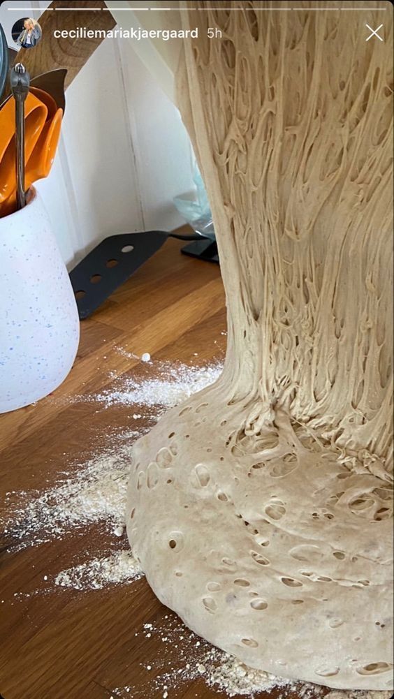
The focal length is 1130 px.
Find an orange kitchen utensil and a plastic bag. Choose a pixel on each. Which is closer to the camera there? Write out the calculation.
Orange kitchen utensil: pixel (44, 150), depth ~ 102.7 cm
Plastic bag: pixel (197, 208), depth ~ 132.7 cm
Depths: 102.7 < 132.7
Closer to the camera: orange kitchen utensil
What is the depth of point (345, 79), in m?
0.79
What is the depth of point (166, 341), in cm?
117.6
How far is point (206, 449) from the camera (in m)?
0.91
